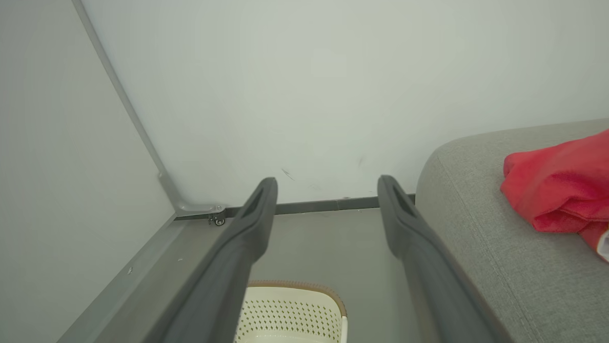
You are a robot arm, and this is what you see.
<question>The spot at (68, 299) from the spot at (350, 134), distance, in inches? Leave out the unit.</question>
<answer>36.4</answer>
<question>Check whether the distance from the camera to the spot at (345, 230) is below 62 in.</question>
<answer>Yes.</answer>
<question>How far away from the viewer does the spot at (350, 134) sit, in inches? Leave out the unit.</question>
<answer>32.8</answer>
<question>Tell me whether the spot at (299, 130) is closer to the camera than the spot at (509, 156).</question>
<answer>No.</answer>
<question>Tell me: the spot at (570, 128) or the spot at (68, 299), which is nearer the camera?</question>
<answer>spot at (570, 128)</answer>
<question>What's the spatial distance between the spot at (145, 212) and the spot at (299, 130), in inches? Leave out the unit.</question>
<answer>25.4</answer>
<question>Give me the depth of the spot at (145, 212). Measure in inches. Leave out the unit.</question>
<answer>37.1</answer>
